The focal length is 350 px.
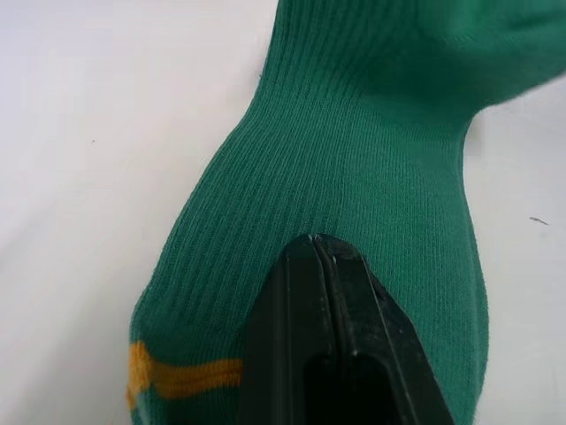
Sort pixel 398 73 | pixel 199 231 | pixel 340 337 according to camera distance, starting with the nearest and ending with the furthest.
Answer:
pixel 340 337, pixel 199 231, pixel 398 73

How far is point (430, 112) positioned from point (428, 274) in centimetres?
6.2

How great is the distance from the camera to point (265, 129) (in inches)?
4.56

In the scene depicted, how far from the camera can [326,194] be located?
10.8 centimetres

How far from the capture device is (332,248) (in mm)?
80

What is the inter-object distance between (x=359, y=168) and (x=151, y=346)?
79mm

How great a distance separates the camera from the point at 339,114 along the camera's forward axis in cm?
12.2

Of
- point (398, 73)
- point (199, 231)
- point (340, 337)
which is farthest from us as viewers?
point (398, 73)

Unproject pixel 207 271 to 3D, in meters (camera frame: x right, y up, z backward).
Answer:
(-0.019, -0.015, -0.088)

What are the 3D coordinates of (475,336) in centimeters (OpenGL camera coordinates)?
(5.2, -3.4, -9.4)

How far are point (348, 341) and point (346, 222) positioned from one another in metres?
0.050

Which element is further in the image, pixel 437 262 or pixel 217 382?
pixel 437 262

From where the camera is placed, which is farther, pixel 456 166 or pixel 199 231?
pixel 456 166

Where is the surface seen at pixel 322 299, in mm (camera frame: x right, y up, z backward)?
(7, -16, -65)

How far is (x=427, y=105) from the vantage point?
4.99 inches

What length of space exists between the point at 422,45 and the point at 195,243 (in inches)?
3.76

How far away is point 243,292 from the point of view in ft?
0.282

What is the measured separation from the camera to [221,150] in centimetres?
11.2

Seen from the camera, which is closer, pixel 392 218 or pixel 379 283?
pixel 379 283

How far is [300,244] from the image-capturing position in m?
0.084

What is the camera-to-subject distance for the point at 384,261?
0.328ft

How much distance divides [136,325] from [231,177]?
1.85 inches
